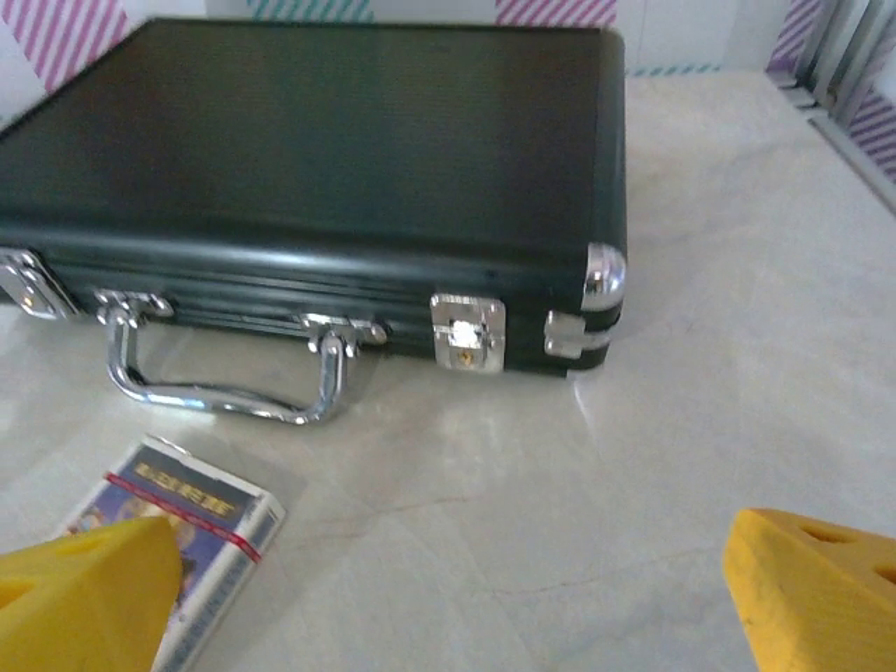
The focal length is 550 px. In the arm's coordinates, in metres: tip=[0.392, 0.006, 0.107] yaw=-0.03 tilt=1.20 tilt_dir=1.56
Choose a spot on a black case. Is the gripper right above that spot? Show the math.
Black case: at (259, 175)
Going straight down, the gripper lands at: (463, 669)
Error right in the picture: about -0.076 m
Error up in the picture: about 0.159 m
Picture right, in the arm's axes = (cos(yaw), sin(yaw)) = (cos(-0.03), sin(-0.03)) = (1.000, -0.030)
Picture up, in the arm's axes = (-sin(yaw), cos(yaw)) = (0.030, 1.000)
Move = error right * picture right + error up * picture up = -0.076 * (1.000, -0.030) + 0.159 * (0.030, 1.000) = (-0.071, 0.161) m
Goal = tip + move = (0.392, 0.006) + (-0.071, 0.161) = (0.321, 0.167) m
Distance to move = sqrt((-0.071)^2 + 0.161^2) = 0.176 m
Lined up (within 0.02 m)? 0.176 >= 0.02, so no
